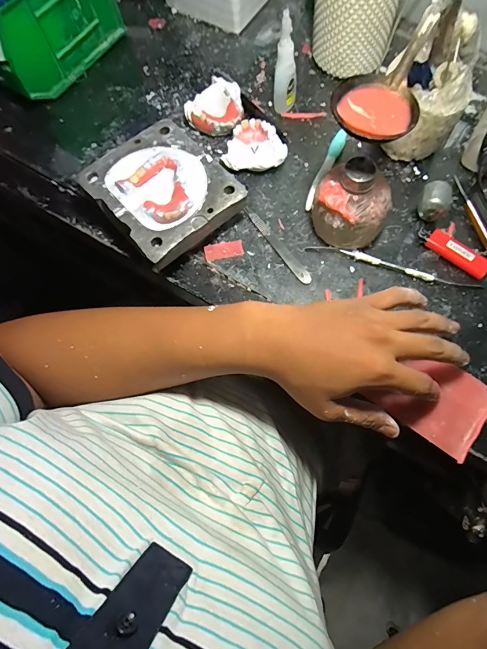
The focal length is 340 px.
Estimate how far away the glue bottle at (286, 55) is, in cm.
37.7
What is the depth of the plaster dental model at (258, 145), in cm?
38.3
